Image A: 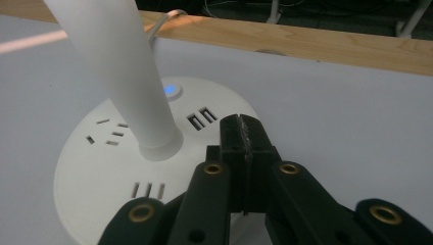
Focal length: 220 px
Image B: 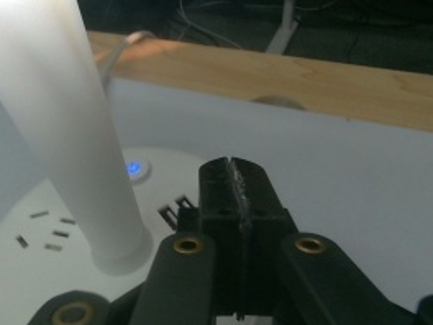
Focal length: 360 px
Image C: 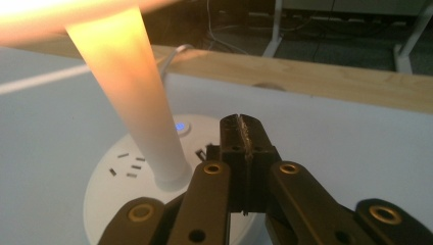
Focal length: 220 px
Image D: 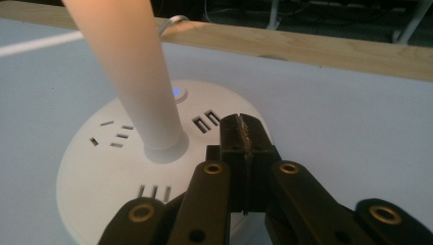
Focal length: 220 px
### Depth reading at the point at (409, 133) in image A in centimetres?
Its depth is about 15.2 centimetres.

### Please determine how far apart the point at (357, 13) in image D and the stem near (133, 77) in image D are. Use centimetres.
Somewhere around 218.5 centimetres.

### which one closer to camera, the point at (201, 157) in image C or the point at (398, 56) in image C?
I'd say the point at (201, 157) in image C.

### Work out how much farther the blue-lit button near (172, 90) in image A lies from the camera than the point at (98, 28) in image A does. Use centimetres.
It's 8.6 centimetres farther away.

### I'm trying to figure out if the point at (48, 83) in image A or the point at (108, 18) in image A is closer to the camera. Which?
Closer: the point at (108, 18) in image A

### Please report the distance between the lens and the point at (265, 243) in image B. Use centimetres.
About 7.6 centimetres.

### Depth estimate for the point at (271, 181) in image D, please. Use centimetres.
It's about 7.1 centimetres away.

